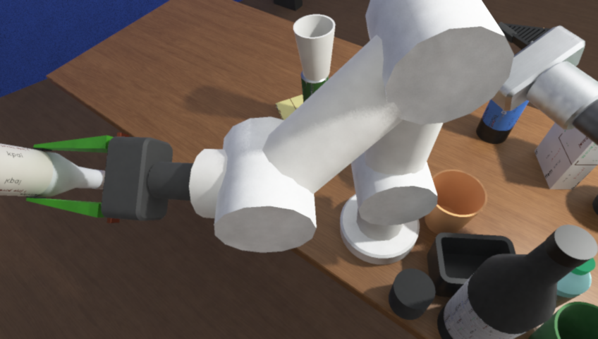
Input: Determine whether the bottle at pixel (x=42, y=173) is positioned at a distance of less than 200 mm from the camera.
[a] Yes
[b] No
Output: b
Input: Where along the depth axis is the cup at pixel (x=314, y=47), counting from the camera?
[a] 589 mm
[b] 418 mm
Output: a
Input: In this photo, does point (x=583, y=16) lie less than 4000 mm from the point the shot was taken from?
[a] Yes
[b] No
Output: a
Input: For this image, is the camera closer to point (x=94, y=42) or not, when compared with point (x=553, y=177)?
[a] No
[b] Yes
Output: a
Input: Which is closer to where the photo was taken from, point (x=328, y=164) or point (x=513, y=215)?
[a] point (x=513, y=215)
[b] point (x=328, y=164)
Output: b
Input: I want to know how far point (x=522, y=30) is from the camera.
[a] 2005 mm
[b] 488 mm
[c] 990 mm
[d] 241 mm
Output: b
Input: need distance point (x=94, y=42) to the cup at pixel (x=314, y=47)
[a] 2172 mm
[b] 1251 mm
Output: a
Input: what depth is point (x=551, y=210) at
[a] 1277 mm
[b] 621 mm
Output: b
